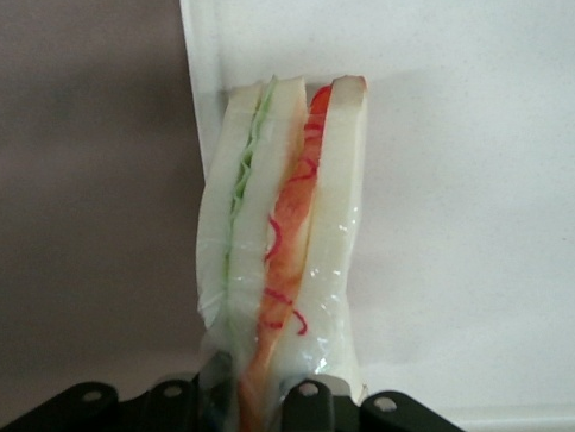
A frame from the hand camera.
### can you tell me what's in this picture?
a sandwich in clear plastic wrap with green and orange-red fillings is at the black gripper fingers, over a white surface with a brownish-grey area to the left.

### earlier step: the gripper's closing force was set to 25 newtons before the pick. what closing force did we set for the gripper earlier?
25 newtons

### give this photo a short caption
a plastic-wrapped sandwich at a robot's black gripper fingers.

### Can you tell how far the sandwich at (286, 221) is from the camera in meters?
The sandwich at (286, 221) sits about 0.13 meters away.

